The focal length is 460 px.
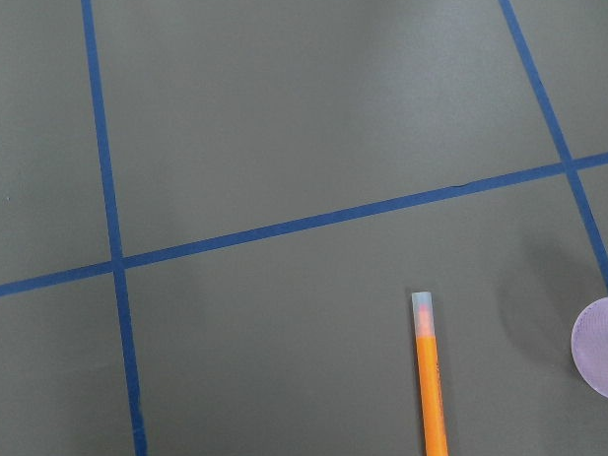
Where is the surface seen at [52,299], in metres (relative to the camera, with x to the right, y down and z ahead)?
(-0.217, 0.062, 0.393)

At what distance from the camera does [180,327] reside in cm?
38.3

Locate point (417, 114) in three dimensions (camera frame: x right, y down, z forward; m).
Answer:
(0.103, -0.103, 0.417)

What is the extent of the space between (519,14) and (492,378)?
1.098 feet

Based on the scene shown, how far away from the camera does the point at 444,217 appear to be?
395 millimetres

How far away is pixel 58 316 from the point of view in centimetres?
39.0

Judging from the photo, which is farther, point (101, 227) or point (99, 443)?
point (101, 227)

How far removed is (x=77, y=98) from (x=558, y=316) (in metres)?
0.47

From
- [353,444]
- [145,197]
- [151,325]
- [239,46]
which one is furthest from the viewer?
[239,46]

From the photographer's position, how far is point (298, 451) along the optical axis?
1.175 ft

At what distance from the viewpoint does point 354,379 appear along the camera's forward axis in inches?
14.49

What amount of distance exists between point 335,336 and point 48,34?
15.87 inches

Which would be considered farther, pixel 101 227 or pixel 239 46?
pixel 239 46

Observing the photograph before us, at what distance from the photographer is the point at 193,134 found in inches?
16.60

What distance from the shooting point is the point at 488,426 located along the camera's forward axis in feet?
1.17

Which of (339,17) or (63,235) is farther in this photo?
(339,17)

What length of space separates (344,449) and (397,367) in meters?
0.08

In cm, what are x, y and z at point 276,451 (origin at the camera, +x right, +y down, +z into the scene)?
(-2.2, 17.6, 35.9)

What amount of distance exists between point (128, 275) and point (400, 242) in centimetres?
23.6

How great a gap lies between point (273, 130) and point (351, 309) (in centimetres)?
17.6

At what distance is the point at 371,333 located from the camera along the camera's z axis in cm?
37.6

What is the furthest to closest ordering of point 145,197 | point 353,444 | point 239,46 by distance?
point 239,46
point 145,197
point 353,444

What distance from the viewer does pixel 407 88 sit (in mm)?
423
